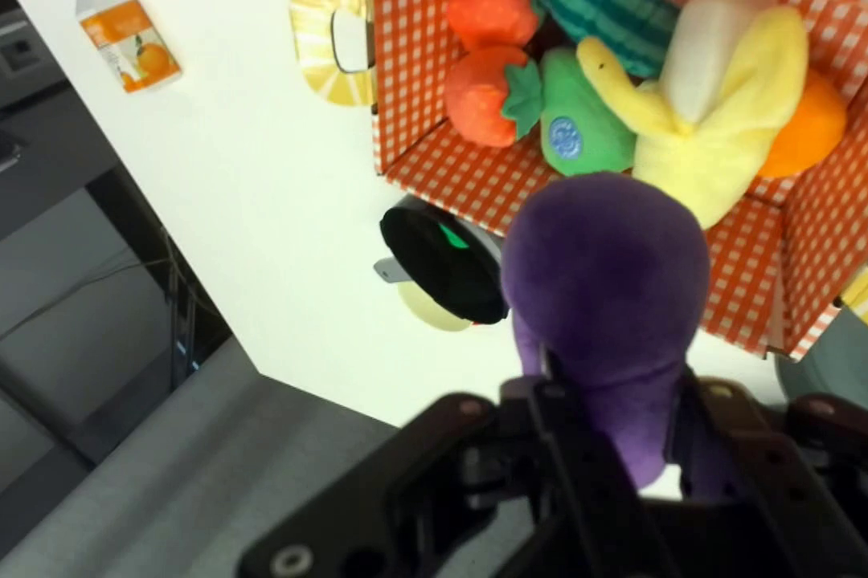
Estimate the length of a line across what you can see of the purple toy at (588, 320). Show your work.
Actual size ≈ 4.2 cm
Edges: (505, 300), (689, 345)
Apparent size = √((689 - 505)² + (345 - 300)²) = 189 px
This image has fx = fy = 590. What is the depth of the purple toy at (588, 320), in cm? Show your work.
Depth = focal length · actual size / apparent size = 590 · 4.2 / 189 = 13.1 cm
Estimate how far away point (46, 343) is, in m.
2.532
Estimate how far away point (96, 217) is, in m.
2.557
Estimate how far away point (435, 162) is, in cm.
37.9
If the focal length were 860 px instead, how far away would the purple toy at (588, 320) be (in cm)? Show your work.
Depth = focal length · actual size / apparent size = 860 · 4.2 / 189 = 19.1 cm
